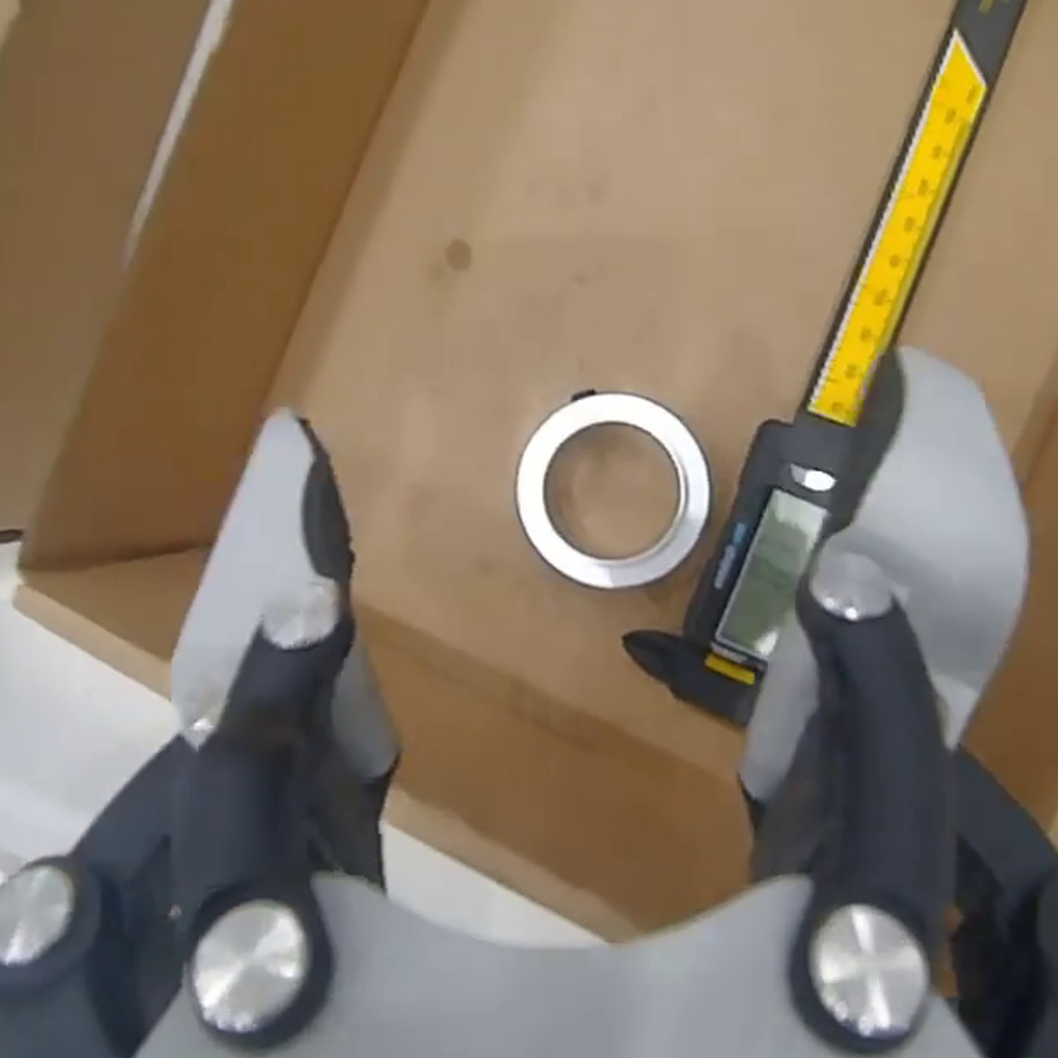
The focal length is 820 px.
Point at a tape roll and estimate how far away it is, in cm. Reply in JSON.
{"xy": [597, 407], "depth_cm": 20.8}
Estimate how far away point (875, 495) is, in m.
0.089
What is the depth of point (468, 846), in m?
0.154
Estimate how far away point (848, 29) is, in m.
0.213
